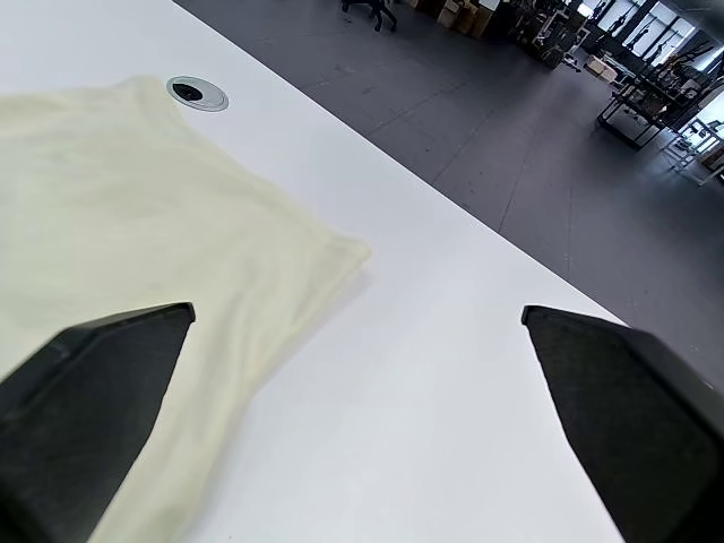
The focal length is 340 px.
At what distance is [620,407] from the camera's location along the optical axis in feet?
0.205

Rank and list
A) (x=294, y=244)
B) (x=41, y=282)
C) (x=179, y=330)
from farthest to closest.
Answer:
(x=294, y=244) → (x=41, y=282) → (x=179, y=330)

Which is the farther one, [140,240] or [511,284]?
[511,284]

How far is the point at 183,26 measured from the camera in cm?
42.2

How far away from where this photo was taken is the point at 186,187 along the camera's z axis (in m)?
0.285

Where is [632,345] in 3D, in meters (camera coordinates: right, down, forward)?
(0.049, 0.010, 0.062)

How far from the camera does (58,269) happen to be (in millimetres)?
214

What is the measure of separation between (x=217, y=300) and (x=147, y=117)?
20.4 centimetres

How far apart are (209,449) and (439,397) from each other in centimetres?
16.1

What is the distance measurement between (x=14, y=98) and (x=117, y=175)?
0.115 m

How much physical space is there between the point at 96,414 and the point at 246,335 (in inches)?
6.86

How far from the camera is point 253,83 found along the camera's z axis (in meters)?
0.408

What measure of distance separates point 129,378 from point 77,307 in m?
0.181

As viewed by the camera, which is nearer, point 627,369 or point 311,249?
point 627,369

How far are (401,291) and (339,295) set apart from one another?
2.37 inches

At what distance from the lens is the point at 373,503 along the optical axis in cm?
20.5

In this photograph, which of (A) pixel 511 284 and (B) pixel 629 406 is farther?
(A) pixel 511 284

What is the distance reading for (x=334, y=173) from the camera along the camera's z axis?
1.214 feet

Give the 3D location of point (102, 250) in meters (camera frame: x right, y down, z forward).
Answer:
(-0.174, -0.026, 0.230)

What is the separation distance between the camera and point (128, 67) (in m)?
0.342

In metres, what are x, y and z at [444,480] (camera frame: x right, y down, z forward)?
(0.055, 0.127, 0.228)

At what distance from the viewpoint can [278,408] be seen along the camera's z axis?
0.706 feet

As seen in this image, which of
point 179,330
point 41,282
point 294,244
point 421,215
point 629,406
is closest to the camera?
point 629,406
